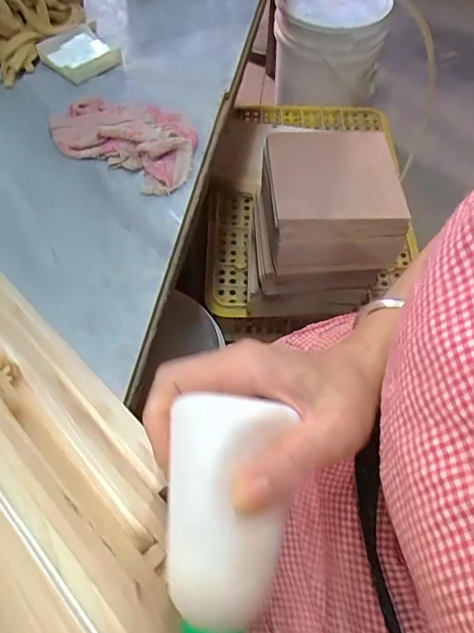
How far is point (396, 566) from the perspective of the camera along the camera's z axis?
270mm

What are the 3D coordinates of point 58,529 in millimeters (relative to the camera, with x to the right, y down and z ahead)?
(-98, 117, 271)

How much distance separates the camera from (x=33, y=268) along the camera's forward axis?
0.429m

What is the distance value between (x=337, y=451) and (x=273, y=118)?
1.041 meters

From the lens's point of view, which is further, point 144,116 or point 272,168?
point 272,168

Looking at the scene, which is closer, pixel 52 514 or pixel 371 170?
pixel 52 514

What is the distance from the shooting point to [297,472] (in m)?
0.224

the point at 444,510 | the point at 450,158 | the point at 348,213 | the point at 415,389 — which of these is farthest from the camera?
the point at 450,158

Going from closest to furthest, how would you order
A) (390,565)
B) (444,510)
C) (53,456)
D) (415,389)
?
(444,510)
(415,389)
(390,565)
(53,456)

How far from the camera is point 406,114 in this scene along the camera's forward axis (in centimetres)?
172.1

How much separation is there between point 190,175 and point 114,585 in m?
0.357

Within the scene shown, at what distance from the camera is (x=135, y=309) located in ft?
1.332

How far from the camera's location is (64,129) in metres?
0.504

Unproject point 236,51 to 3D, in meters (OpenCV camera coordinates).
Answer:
(0.000, -0.320, 0.597)

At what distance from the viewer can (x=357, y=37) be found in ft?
3.930

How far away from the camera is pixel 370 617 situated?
27.8cm

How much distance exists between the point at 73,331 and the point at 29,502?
153mm

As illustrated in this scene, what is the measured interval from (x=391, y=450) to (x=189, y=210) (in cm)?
32.5

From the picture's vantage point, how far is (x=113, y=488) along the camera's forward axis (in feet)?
0.994

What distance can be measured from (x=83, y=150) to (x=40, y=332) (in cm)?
21.2

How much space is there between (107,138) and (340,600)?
1.454 ft

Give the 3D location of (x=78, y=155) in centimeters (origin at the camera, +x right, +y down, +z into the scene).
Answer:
(-15.9, -16.2, 49.7)

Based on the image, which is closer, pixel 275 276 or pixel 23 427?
pixel 23 427
